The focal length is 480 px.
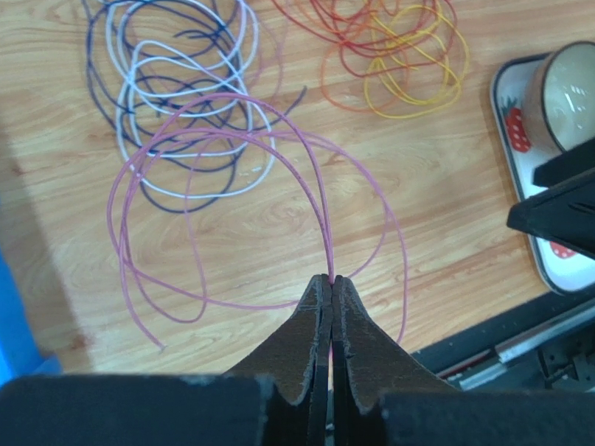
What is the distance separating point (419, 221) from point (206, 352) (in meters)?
0.237

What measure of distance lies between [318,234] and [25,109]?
0.258 m

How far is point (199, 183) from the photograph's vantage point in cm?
42.0

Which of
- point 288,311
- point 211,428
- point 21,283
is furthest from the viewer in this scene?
point 288,311

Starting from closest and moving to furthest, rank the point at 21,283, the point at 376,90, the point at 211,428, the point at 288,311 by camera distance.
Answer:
the point at 211,428
the point at 21,283
the point at 288,311
the point at 376,90

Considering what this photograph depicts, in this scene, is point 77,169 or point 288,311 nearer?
point 77,169

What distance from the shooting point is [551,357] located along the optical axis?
0.497 m

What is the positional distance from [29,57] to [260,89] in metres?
0.184

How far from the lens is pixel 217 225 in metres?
0.421

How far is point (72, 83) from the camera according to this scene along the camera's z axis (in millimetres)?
400

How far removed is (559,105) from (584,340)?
0.860 ft

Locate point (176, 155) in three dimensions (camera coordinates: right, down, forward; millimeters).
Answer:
(-101, -57, 414)

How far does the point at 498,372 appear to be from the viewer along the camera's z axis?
483 millimetres

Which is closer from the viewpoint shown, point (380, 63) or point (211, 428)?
point (211, 428)

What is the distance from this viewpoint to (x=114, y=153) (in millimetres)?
404

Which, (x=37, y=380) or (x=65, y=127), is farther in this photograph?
(x=65, y=127)

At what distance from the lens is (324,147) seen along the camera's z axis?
45.2cm

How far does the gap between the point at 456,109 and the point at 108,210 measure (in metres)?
0.351

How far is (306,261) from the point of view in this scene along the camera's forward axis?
440mm

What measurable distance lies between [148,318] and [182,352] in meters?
0.040

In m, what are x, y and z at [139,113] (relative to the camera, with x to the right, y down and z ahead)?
(-0.131, -0.091, 0.410)

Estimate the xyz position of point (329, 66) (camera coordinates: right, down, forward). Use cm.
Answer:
(3.2, -15.0, 46.0)

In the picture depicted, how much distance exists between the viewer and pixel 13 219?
1.252 feet
